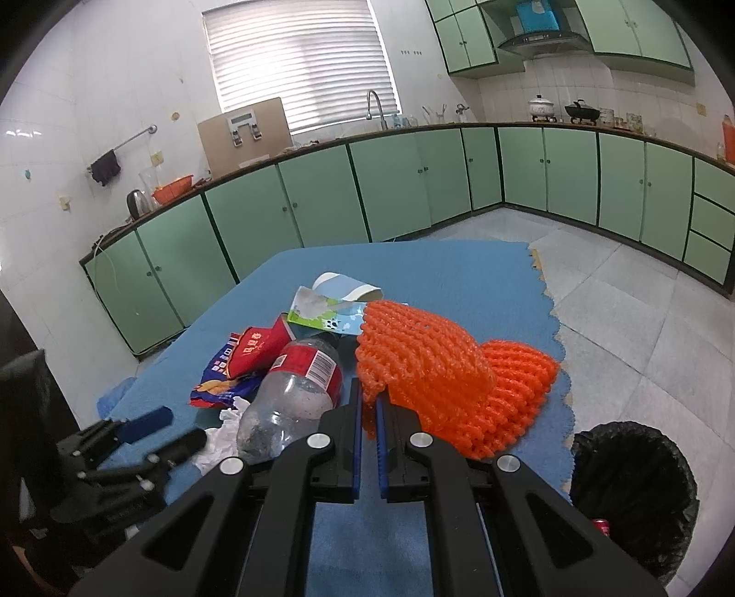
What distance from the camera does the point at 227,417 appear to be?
20.0cm

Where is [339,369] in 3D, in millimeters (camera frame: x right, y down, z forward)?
(-25, 49, 239)

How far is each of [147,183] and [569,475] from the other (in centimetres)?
216.9

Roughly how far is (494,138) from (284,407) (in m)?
2.549

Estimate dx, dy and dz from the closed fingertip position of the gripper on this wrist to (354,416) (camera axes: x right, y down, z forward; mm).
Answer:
(-6, 0, -33)

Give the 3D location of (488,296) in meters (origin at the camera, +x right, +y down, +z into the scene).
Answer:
(0.144, -0.020, 0.317)

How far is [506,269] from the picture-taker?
356mm

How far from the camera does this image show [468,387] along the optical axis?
12.9cm

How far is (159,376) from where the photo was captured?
1.113 ft

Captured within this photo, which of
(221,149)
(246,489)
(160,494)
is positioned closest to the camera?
(246,489)

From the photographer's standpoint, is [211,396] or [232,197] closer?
[211,396]

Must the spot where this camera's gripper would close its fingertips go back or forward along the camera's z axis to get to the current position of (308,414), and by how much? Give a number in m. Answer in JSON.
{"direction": "forward", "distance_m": 0.060}

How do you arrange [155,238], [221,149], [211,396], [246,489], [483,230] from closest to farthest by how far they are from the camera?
[246,489] → [211,396] → [155,238] → [221,149] → [483,230]

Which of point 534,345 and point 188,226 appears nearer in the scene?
point 534,345

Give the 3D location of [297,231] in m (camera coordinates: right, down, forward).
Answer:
(-0.412, -0.479, 1.573)

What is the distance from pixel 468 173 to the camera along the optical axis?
1906 mm

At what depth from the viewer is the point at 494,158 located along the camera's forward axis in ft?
6.425

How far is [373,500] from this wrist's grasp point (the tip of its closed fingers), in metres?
0.098

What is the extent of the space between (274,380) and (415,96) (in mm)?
2689

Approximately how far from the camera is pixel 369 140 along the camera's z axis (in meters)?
1.492

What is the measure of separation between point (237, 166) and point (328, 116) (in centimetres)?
86.5

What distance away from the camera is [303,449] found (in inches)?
2.94

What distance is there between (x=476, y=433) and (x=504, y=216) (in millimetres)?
2298

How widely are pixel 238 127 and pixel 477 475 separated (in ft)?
6.199

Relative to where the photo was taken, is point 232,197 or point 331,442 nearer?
point 331,442

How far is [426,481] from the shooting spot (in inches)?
2.64

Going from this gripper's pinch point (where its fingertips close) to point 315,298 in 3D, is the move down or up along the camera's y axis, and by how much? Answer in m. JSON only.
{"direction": "up", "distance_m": 0.051}
